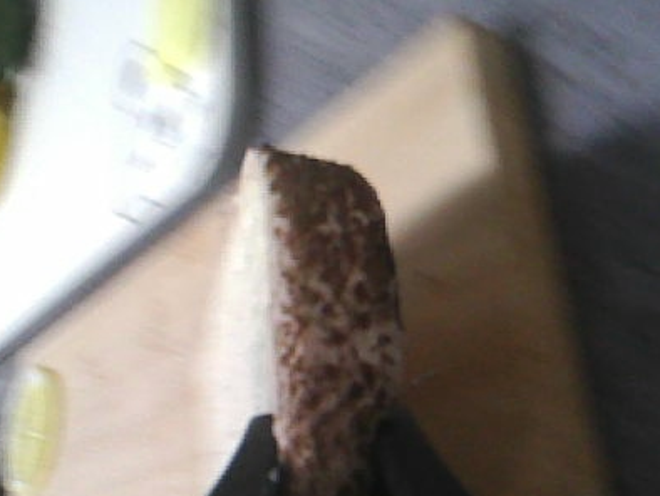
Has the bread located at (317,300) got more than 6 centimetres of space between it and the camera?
yes
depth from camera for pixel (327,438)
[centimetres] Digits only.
9.7
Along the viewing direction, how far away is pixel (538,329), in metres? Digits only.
0.180
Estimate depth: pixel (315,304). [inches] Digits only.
4.1
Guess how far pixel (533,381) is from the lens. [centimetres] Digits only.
17.8
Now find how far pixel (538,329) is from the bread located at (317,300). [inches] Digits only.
3.6
